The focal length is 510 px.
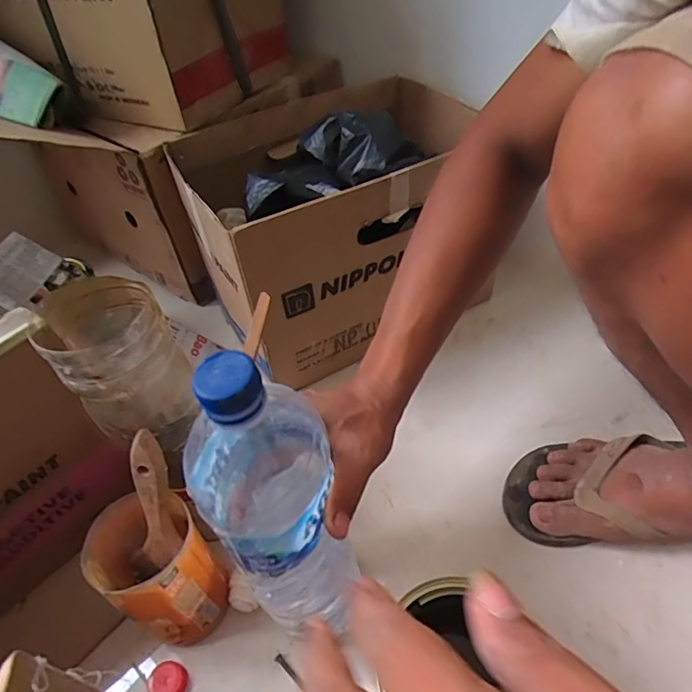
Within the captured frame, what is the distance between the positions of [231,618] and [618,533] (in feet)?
1.19

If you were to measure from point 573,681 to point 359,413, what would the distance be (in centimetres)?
23.5

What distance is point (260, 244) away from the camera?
18.92 inches

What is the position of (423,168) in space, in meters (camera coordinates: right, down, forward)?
(0.080, -0.182, 0.523)

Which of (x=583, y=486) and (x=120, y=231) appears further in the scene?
(x=120, y=231)

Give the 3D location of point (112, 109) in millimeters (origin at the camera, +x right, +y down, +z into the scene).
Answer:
(-303, -307, 658)

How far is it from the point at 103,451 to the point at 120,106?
44.6 cm

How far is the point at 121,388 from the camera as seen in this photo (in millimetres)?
352

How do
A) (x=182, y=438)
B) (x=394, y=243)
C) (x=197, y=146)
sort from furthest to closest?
(x=197, y=146) → (x=394, y=243) → (x=182, y=438)

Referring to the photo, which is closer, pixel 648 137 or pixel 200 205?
pixel 648 137

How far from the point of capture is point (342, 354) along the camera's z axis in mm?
644

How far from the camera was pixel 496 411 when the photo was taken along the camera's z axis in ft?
2.00

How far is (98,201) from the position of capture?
2.585ft

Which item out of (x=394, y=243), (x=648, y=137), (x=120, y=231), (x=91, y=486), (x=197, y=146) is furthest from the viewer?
(x=120, y=231)

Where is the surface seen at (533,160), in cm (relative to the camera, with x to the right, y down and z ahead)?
(14.4, -14.3, 39.0)

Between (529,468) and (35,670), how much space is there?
0.45 m

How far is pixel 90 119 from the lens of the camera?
0.67 meters

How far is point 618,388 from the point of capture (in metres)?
0.61

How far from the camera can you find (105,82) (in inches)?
24.96

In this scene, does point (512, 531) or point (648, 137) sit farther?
point (512, 531)

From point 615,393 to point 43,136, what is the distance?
0.70 meters

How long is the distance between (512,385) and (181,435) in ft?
1.36

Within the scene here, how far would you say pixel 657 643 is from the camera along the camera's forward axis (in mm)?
421
